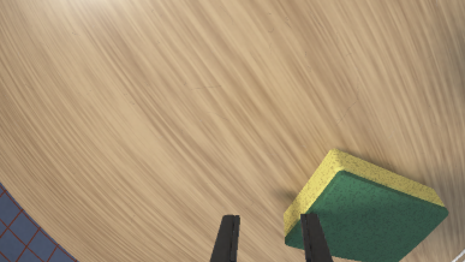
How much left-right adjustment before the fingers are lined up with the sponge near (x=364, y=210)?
Right by 5.0 centimeters
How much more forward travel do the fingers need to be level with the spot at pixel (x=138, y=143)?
3.0 centimeters
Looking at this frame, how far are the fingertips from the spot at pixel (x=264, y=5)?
10.1 centimeters
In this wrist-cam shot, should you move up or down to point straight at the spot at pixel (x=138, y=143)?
Up
